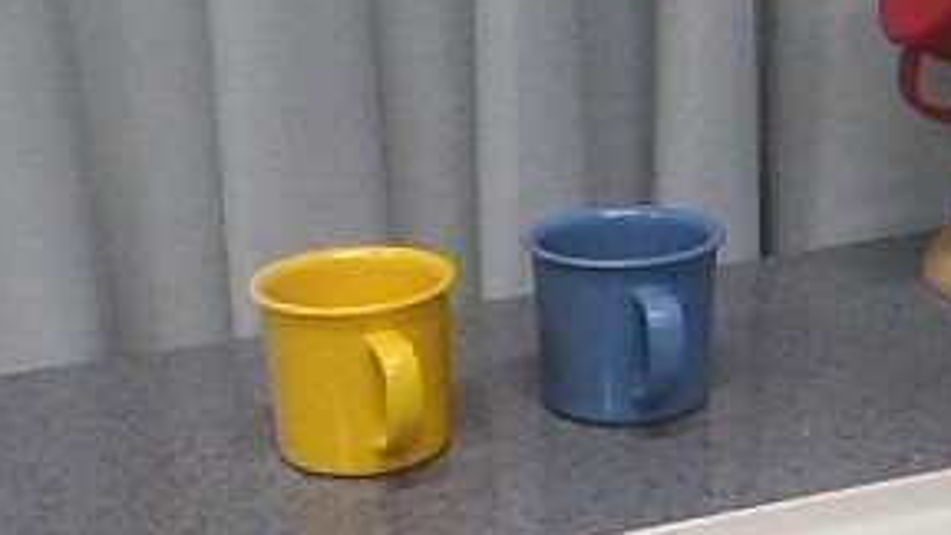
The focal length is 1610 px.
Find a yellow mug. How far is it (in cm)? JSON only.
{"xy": [354, 312], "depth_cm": 57.5}
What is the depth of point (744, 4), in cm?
77.6
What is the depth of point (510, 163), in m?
0.770
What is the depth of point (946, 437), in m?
0.604
